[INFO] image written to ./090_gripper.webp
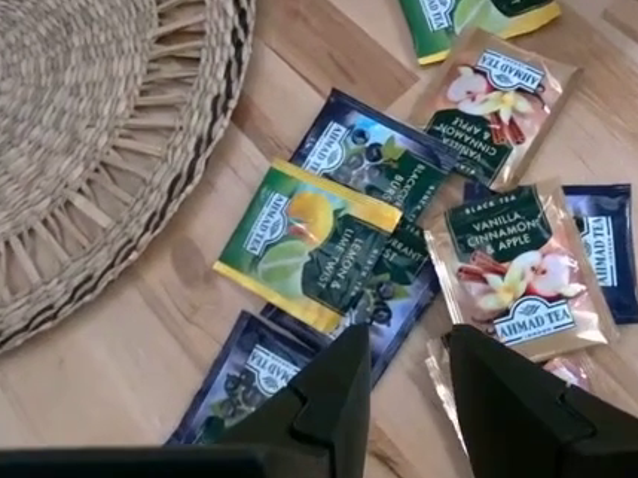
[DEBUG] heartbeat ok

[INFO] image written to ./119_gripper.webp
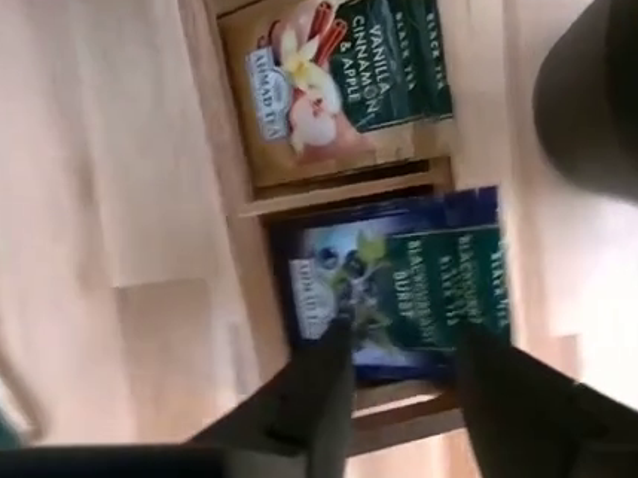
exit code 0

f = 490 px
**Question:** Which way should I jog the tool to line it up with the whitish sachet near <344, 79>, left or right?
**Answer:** Left

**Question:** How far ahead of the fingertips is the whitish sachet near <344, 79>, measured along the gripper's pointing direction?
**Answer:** 7.9 cm

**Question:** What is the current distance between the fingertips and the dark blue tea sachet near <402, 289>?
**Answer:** 6.3 cm

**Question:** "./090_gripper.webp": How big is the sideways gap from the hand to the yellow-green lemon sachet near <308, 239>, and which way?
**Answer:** Left by 3.8 cm

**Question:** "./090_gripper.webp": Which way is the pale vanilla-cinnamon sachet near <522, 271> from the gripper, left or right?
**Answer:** Right

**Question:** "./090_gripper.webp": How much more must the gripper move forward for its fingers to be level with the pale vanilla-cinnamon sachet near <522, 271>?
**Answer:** 9.5 cm

